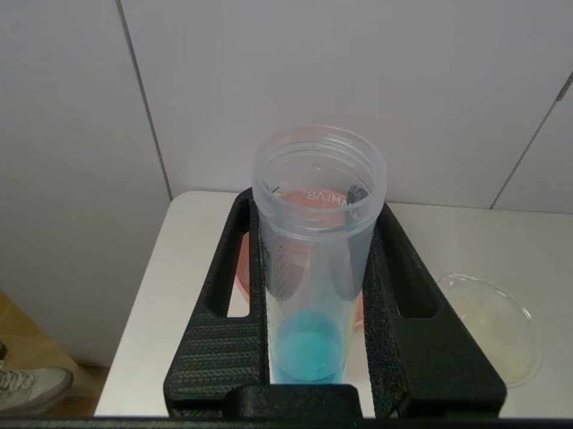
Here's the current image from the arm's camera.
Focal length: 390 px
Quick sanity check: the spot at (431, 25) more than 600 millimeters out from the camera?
nope
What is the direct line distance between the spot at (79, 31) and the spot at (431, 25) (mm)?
305 millimeters
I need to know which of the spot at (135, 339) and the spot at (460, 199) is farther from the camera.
the spot at (460, 199)
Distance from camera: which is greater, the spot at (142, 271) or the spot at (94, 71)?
the spot at (142, 271)
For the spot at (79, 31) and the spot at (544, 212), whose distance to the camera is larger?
the spot at (544, 212)
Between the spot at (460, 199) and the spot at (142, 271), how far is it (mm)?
501 millimeters
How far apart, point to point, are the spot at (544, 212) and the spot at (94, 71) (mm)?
532 millimeters
